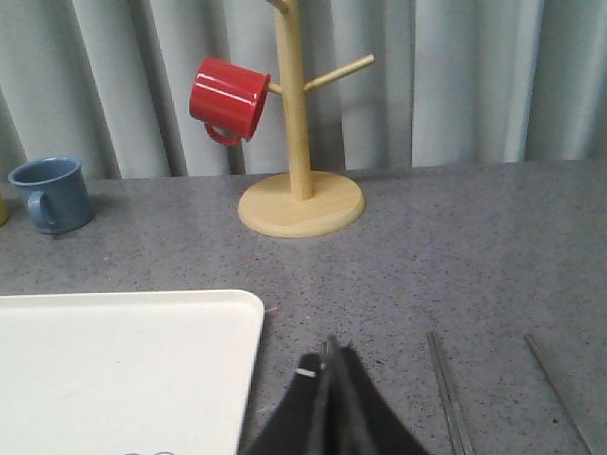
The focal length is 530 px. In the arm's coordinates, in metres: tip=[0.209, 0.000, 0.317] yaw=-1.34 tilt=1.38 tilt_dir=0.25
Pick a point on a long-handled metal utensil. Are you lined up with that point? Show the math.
Long-handled metal utensil: pixel (573, 427)
Spot straight below the gripper: below the picture
Offset right in the picture: about 0.140 m
Offset up in the picture: about 0.158 m
Picture right, in the arm's axes = (cos(yaw), sin(yaw)) = (cos(-1.34), sin(-1.34)) = (0.229, -0.973)
Picture up, in the arm's axes = (-sin(yaw), cos(yaw)) = (0.973, 0.229)
Move = offset right * picture right + offset up * picture up = 0.140 * (0.229, -0.973) + 0.158 * (0.973, 0.229) = (0.186, -0.100) m
Goal = tip + move = (0.209, 0.000) + (0.186, -0.100) = (0.395, -0.100) m
Length of the move = sqrt(0.186^2 + (-0.100)^2) = 0.211 m
Lined up (within 0.02 m)? 0.211 >= 0.02, so no
